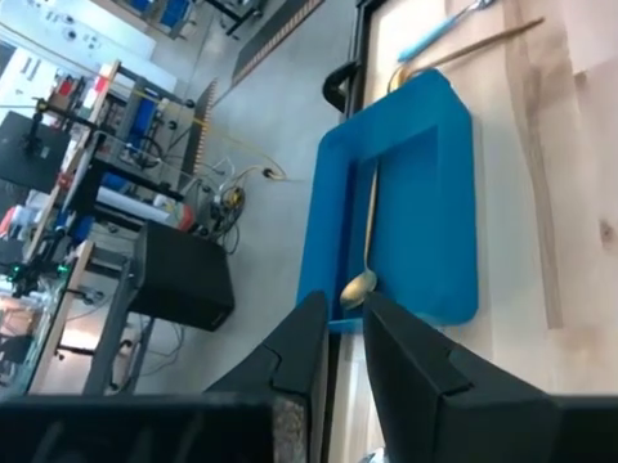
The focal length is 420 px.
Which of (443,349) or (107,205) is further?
(107,205)

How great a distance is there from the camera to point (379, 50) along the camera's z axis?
2.069 feet

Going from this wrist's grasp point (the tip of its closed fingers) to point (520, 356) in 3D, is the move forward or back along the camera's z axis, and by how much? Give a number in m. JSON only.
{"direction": "forward", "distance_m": 0.208}

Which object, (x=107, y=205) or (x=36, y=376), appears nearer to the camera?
(x=36, y=376)

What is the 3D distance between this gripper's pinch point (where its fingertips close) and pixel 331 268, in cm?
39.0

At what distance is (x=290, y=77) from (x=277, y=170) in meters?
0.809

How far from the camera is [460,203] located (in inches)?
14.91

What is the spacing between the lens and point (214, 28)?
5192mm

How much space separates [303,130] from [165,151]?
249.5 centimetres

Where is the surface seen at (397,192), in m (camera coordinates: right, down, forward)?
(0.104, -0.046, 0.494)

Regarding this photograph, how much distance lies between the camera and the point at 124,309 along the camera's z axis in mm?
2348

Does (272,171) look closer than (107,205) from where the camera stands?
Yes

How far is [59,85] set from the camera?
4552mm

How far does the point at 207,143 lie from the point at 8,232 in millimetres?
2140

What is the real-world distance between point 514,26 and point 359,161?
0.230 metres

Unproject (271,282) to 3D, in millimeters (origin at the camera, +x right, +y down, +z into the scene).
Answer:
(-209, 279, 2294)

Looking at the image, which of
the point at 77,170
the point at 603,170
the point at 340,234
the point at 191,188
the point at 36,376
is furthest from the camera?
the point at 191,188

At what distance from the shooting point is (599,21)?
366 millimetres

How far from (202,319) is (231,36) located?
3563 millimetres

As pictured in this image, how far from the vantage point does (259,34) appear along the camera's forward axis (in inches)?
157.45

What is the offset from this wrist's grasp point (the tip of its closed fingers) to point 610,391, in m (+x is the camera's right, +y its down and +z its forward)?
(0.186, 0.084, 0.157)

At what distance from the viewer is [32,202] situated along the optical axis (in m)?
4.160

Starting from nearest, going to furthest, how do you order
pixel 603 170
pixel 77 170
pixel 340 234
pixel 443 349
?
1. pixel 443 349
2. pixel 603 170
3. pixel 340 234
4. pixel 77 170

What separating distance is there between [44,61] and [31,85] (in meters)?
0.350

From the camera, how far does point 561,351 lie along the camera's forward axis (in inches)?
11.69

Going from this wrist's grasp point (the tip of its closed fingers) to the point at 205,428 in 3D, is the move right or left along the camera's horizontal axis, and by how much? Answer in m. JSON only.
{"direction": "left", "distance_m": 0.018}

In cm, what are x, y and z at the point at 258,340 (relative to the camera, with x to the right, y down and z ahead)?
(-26.8, 57.3, 219.1)
